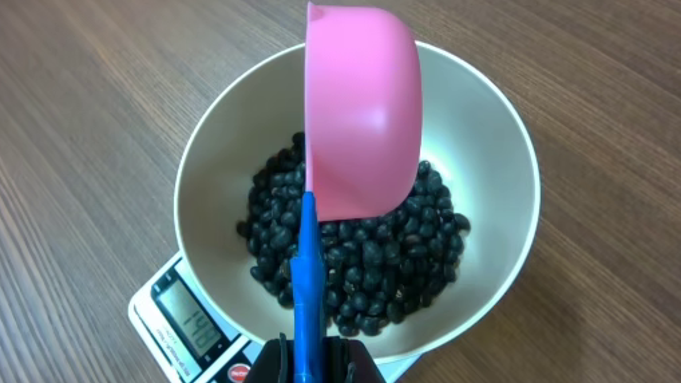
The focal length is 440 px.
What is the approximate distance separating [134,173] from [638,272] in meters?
0.36

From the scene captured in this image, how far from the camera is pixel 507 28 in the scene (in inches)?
13.96

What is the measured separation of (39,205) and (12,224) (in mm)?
25

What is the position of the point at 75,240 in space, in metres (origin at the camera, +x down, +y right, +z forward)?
(0.038, -0.204, 0.321)

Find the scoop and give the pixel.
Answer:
(355, 110)

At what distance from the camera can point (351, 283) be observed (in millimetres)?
228

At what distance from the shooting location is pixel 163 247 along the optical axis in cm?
31.0

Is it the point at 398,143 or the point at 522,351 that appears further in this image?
the point at 522,351

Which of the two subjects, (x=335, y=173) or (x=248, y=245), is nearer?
(x=335, y=173)

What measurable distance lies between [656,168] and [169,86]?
373mm

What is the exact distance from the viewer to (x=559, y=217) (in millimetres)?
287

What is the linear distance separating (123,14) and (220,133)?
0.28 metres

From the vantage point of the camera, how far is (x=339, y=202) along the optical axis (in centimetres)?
13.6

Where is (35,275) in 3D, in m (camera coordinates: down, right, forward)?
(0.063, -0.231, 0.312)

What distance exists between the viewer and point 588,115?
0.32 m

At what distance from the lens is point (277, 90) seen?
249 millimetres

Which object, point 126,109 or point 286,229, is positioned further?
point 126,109

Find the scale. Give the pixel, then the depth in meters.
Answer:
(169, 324), 0.268 meters

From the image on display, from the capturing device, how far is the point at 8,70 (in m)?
0.41
